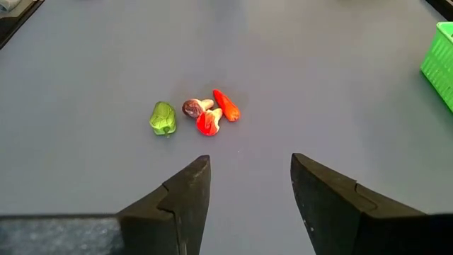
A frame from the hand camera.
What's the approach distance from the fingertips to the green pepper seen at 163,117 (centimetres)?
13.4 cm
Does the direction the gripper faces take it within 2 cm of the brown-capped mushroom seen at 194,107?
no
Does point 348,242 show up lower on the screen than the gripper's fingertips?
yes
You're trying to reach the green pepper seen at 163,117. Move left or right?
left
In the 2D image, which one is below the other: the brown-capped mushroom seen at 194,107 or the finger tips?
the finger tips
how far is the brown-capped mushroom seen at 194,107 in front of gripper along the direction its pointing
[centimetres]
14.7 cm
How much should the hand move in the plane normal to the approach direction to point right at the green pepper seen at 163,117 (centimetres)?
7.7 cm left, 2.1 cm down
